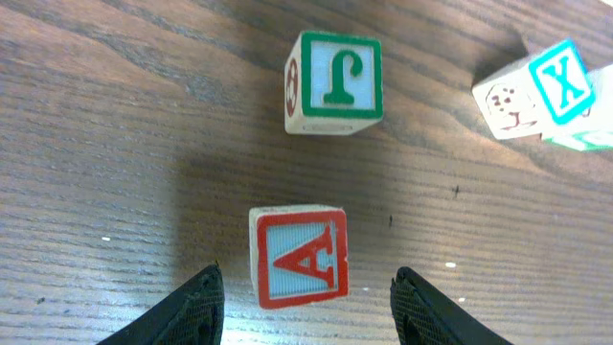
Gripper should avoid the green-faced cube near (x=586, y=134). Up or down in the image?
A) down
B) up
A
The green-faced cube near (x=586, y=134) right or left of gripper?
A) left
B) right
B
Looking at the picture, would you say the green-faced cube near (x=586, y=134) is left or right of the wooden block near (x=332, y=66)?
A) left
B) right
B
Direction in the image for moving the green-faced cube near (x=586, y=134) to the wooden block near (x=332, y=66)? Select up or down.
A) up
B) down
A
